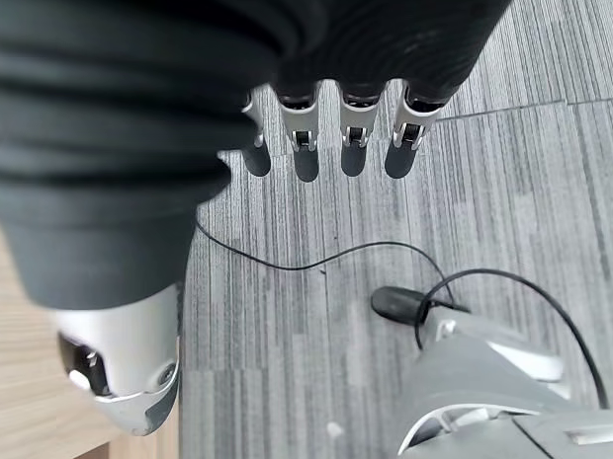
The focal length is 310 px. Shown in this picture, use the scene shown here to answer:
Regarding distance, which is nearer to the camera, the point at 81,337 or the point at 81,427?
the point at 81,337

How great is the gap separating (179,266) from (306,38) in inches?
2.22

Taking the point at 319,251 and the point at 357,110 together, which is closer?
the point at 357,110

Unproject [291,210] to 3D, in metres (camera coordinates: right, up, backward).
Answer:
(-0.034, 0.040, -0.674)

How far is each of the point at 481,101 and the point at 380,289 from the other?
1.368 ft

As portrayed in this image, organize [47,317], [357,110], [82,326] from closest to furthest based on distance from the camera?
[82,326] < [357,110] < [47,317]

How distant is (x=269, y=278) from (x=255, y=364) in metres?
0.178

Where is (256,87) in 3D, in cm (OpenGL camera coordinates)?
(-1.0, 3.0, -6.6)

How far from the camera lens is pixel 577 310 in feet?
1.772

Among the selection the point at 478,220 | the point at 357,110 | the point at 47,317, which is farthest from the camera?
the point at 478,220

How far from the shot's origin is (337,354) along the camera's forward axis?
60.0cm

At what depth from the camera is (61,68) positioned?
0.141 feet

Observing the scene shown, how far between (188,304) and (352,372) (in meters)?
0.379

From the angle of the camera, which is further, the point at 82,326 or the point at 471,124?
the point at 471,124

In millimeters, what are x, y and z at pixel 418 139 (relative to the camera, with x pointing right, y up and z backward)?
(49, 39, -141)

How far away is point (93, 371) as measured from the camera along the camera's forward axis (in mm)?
75

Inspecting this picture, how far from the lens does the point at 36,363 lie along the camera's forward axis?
354 mm

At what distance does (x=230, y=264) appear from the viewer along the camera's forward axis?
2.223ft

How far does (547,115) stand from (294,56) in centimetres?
72.0

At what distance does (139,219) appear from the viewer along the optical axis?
0.057 m

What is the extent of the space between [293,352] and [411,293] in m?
0.260

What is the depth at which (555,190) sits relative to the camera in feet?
1.907

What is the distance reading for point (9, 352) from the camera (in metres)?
0.326
